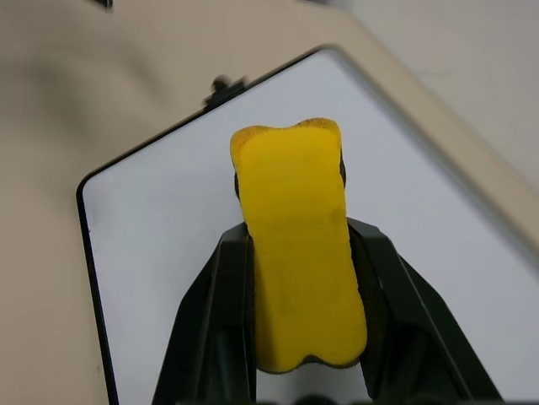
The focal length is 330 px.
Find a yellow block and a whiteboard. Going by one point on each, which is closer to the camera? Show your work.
Yellow block: at (309, 315), depth ≈ 7.4 cm
Whiteboard: at (418, 206), depth ≈ 16.3 cm
Depths: 7.4 < 16.3
Answer: yellow block
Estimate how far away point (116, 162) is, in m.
0.222
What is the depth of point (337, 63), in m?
0.214
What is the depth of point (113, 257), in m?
0.193
